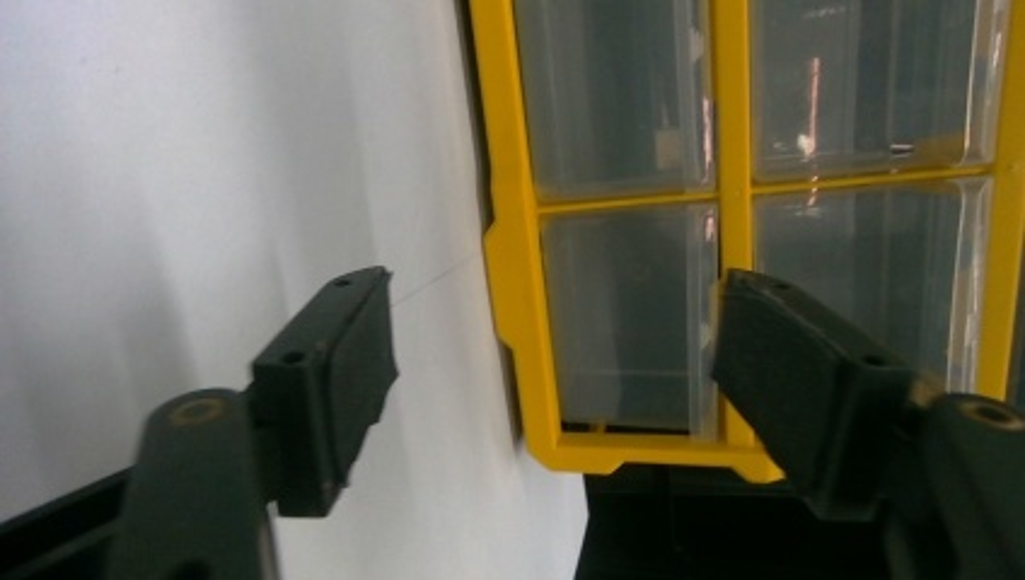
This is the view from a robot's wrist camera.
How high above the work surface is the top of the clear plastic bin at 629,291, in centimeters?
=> It reaches 10.1cm.
